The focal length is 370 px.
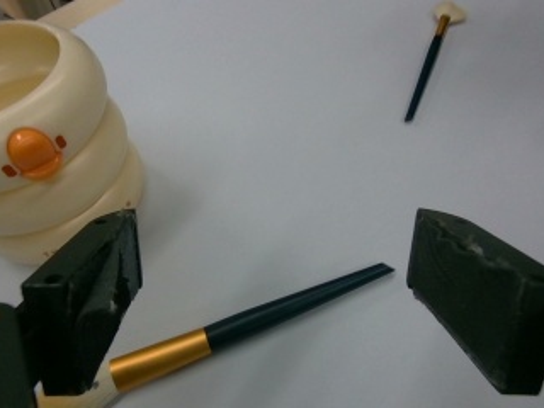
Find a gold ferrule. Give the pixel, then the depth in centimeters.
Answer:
(160,359), 16.6 centimeters

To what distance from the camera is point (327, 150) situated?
0.255 metres

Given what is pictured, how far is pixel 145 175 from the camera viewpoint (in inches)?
9.50

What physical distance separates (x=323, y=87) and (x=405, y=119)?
0.068 m

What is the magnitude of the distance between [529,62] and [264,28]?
224 millimetres

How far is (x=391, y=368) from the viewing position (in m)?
0.174

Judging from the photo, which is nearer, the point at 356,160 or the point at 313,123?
the point at 356,160

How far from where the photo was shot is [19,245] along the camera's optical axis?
0.180 metres

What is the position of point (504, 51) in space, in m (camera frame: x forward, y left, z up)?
(0.319, -0.192, 0.127)

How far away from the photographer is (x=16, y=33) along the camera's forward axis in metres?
0.176

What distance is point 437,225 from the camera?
0.090m

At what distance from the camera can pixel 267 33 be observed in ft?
1.126

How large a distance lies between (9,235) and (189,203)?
0.321 feet

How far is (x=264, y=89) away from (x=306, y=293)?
0.176 meters

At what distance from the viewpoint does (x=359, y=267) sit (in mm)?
204

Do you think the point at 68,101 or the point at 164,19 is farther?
the point at 164,19

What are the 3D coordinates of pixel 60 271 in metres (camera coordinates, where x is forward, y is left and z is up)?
(0.066, 0.039, -0.013)

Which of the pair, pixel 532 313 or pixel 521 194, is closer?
pixel 532 313
